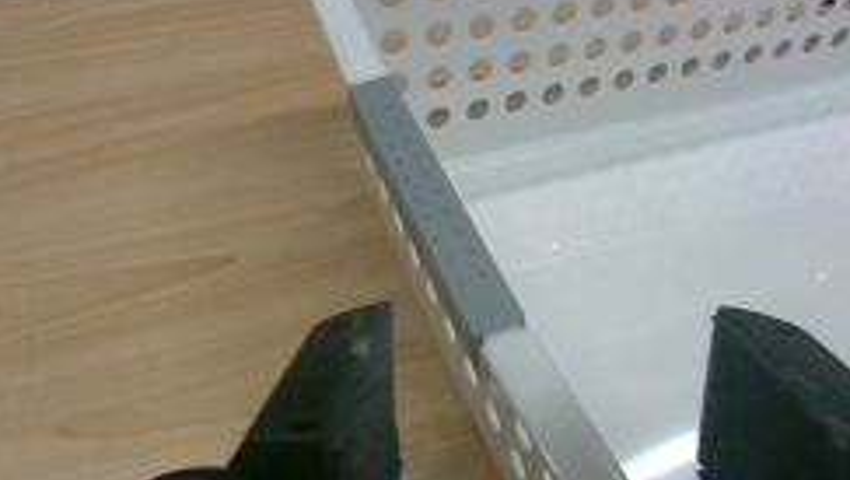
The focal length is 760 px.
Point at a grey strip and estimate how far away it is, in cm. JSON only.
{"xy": [459, 264], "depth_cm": 14.6}
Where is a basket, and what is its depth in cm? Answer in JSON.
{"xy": [820, 124], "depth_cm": 31.3}
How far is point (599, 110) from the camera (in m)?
0.289
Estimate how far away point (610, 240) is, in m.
0.264
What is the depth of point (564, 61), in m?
0.266
